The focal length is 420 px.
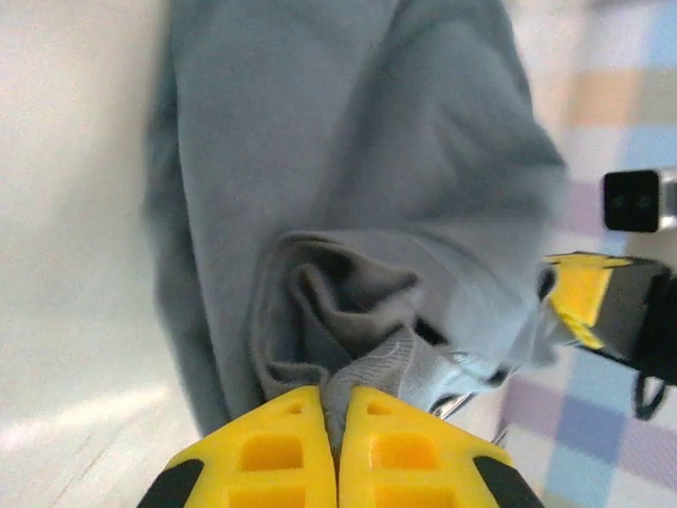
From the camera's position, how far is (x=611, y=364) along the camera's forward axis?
646mm

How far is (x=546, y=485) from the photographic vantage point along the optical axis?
0.702 metres

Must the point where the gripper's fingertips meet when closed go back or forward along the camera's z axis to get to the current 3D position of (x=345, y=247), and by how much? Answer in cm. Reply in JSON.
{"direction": "forward", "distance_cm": 2.6}

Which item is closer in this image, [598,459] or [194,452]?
[194,452]

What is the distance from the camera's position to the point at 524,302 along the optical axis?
14.2cm

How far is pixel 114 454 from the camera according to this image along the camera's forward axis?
151 millimetres

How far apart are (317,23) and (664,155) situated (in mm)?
670

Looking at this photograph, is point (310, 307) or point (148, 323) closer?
point (310, 307)

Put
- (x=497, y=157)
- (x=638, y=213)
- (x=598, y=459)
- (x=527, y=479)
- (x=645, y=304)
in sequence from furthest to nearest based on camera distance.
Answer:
1. (x=527, y=479)
2. (x=598, y=459)
3. (x=638, y=213)
4. (x=645, y=304)
5. (x=497, y=157)

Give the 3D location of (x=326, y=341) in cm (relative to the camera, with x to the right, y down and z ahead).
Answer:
(-0.2, 2.3, 11.2)

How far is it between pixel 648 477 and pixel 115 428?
777 millimetres

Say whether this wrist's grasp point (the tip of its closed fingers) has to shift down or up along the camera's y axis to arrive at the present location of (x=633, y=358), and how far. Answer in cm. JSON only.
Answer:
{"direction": "down", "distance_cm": 2.6}

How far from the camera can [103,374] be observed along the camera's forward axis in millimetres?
142

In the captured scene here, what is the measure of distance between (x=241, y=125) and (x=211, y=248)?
0.044 metres

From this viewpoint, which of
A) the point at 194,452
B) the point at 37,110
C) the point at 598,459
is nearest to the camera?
the point at 194,452

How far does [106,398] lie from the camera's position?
5.68 inches

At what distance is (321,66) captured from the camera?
0.160 metres

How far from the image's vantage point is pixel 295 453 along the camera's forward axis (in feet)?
0.230

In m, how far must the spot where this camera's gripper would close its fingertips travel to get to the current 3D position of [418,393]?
0.023

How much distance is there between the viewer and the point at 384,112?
17.5cm

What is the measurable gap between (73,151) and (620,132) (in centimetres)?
75.3

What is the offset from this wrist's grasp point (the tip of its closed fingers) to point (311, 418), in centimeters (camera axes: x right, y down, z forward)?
(-0.5, -0.6, -1.8)

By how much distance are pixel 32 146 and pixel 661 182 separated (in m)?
0.315

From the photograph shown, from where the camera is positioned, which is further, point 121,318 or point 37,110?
point 121,318

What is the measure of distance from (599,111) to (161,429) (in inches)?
29.78

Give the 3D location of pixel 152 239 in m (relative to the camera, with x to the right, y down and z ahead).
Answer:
(-0.063, -0.006, 0.146)

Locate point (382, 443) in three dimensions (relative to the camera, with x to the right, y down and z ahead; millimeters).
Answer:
(8, 32, 70)
